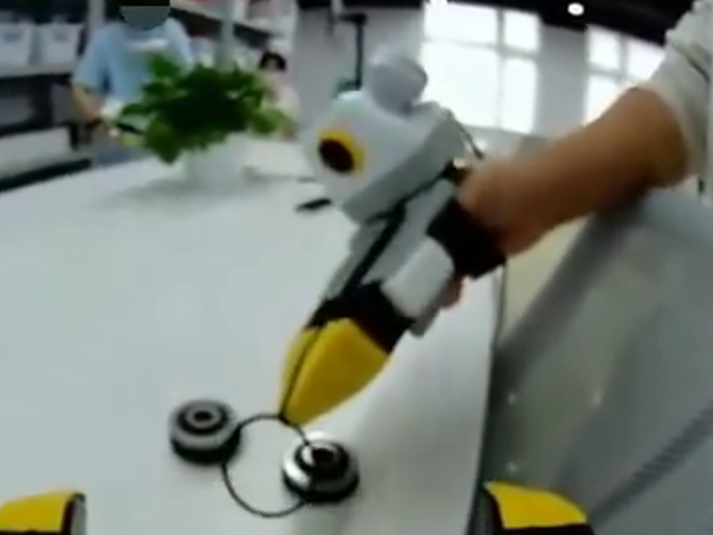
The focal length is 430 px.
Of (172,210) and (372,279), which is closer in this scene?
(372,279)

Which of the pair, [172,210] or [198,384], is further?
[172,210]

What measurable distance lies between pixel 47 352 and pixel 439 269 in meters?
0.313

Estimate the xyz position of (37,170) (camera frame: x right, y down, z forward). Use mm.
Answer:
(-1998, -674, 2142)

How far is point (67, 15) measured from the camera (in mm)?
1947

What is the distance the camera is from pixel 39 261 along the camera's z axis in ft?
1.495

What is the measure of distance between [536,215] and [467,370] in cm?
14.8

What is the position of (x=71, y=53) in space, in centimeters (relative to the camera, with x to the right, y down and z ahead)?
(-149.3, -124.0, 177.2)

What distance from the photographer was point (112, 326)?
0.338 metres

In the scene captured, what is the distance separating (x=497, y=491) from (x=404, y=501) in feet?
0.410

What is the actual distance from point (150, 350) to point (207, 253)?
0.234m

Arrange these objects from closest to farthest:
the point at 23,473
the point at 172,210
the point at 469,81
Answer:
1. the point at 23,473
2. the point at 172,210
3. the point at 469,81

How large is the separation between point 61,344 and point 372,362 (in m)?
0.283

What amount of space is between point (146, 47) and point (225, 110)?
0.961 m

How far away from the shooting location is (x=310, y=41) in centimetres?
453.0

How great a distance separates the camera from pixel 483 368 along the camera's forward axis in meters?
0.344

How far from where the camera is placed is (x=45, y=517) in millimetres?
65

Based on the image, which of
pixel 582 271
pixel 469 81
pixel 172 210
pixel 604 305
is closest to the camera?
pixel 604 305

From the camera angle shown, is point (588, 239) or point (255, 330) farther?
point (255, 330)

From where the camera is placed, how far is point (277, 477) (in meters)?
0.215

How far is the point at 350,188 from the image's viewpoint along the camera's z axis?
23.5cm

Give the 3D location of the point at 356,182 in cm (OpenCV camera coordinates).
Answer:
(0.1, -4.6, 23.0)

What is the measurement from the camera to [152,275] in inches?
17.71
